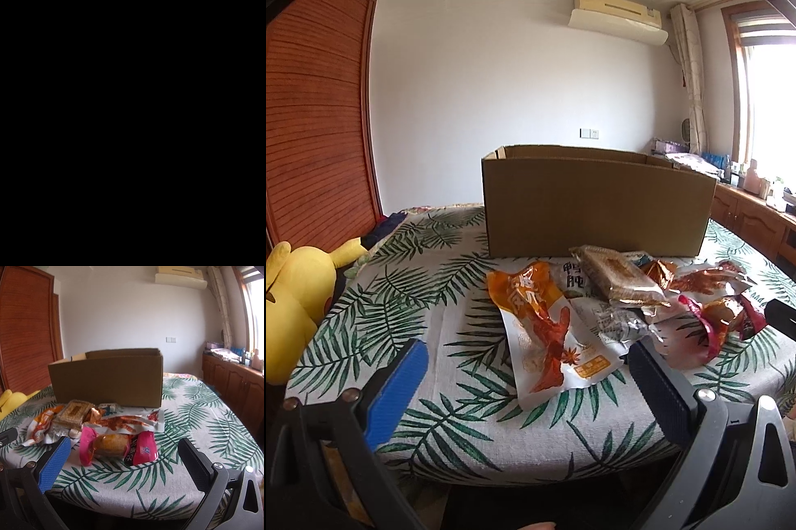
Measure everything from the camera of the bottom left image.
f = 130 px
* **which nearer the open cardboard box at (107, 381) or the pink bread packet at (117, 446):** pink bread packet
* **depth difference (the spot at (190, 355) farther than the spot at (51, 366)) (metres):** 1.650
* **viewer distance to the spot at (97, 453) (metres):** 0.156
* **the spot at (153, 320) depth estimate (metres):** 1.710
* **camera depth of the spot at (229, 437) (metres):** 0.176
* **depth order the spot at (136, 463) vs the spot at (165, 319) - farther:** spot at (165, 319)
